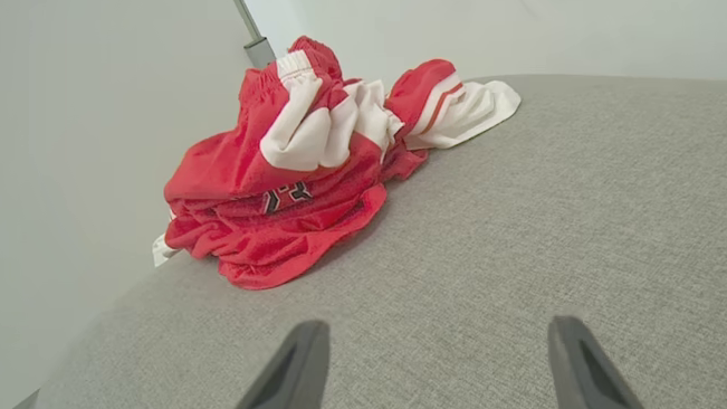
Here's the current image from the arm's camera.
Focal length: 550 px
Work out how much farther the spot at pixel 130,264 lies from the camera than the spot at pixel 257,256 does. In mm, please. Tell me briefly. Approximately 658 millimeters.
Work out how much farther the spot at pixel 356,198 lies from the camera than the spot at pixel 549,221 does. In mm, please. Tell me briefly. Approximately 108 millimeters.
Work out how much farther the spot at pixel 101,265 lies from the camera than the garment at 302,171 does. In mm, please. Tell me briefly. Approximately 648 millimeters.
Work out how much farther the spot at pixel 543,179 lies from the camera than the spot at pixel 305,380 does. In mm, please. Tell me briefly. Approximately 211 millimeters.
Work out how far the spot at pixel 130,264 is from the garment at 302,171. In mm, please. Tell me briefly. My estimate is 775 millimeters.
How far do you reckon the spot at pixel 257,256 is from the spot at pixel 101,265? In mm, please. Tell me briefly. 737 millimeters or so.
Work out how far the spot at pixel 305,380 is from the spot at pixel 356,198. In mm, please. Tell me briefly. ~281 millimeters
